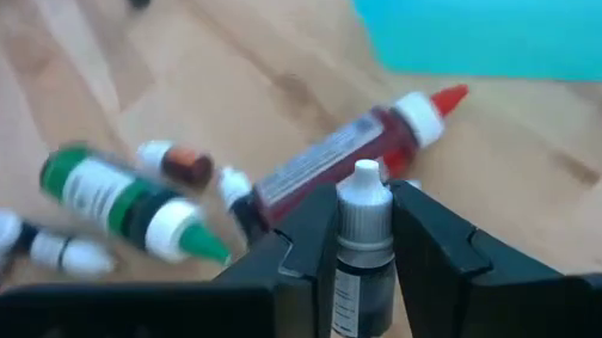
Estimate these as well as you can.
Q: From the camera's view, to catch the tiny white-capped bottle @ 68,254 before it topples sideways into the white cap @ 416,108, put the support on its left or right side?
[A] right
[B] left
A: A
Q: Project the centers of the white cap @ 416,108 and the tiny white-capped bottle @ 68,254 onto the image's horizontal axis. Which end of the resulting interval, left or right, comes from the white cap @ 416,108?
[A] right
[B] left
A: A
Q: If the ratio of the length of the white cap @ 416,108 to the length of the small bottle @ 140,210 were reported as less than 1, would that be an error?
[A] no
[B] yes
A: A
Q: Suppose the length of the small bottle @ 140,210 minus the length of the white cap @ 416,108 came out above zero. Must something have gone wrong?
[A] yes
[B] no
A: B
